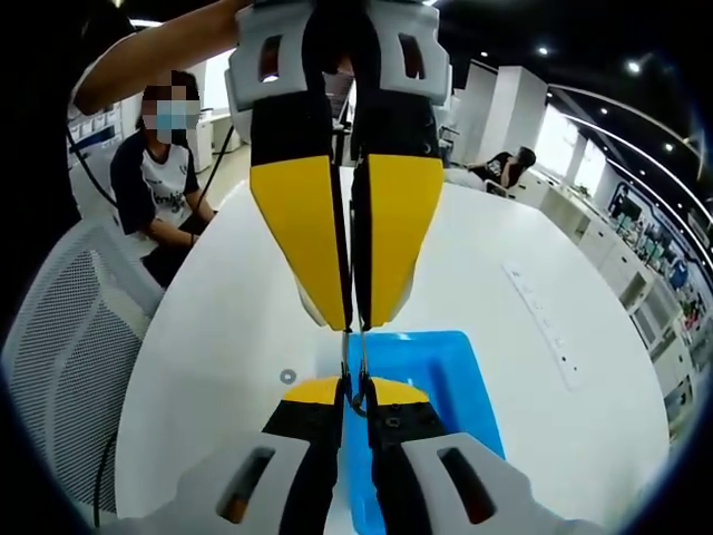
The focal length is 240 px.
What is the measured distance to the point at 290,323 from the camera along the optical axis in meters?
0.255

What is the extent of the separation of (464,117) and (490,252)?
4404mm

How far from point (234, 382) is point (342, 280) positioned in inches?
7.96

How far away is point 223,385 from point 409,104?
25.2cm

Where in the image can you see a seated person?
[167, 167]

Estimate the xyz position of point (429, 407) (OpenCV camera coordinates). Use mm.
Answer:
(26, 50, 75)

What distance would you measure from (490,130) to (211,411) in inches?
187.22

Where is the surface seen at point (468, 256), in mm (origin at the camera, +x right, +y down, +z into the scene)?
(209, -30, 415)

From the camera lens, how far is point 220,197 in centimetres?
201.4

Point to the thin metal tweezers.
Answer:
(362, 352)

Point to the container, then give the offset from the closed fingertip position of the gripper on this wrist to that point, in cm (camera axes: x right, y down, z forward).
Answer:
(446, 378), offset (8.8, 4.9, 9.2)

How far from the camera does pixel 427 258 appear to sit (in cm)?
39.0

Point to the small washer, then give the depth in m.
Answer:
(287, 376), 0.208 m

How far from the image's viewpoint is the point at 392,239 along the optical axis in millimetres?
60

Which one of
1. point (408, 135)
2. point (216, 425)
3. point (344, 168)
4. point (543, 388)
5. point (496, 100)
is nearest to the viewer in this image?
point (408, 135)

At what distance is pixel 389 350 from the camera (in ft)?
0.691

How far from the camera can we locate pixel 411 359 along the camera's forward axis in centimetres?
22.9

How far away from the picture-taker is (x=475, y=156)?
12.443ft

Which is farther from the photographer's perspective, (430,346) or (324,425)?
(430,346)

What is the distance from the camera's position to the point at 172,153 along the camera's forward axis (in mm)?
548

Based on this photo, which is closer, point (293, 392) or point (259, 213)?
point (293, 392)
